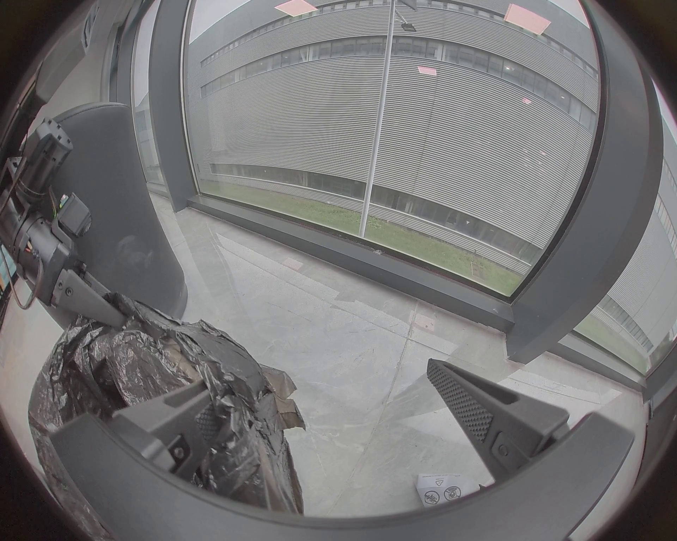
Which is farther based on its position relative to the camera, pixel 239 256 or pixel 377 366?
pixel 239 256

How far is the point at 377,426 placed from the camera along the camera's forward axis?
238 mm

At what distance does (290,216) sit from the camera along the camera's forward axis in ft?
2.01

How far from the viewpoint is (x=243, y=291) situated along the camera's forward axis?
1.369 ft

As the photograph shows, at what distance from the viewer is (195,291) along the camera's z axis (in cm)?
39.7

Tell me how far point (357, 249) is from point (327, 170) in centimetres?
24.0

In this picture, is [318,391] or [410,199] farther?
[410,199]

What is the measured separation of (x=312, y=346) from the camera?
1.104ft

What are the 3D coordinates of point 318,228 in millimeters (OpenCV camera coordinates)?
(-65, -136, 577)

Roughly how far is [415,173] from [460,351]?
0.43 m

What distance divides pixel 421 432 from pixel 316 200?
24.20 inches

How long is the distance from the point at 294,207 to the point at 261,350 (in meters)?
0.46

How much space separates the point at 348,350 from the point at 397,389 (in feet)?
0.38

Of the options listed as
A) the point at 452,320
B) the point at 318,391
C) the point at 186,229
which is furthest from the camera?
the point at 186,229

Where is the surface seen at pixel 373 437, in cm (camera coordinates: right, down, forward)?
(5.5, 26.4, 22.4)

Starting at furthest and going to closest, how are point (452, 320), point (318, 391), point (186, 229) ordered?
point (186, 229), point (452, 320), point (318, 391)

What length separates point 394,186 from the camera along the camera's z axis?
0.43 meters

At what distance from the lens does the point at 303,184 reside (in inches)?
20.77

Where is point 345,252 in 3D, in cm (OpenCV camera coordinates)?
(1.8, -5.0, 49.7)

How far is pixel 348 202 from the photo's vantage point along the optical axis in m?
0.50

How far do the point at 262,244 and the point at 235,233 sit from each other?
0.487 ft

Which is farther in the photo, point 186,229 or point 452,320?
point 186,229

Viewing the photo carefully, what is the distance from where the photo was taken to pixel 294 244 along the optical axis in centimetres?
55.5
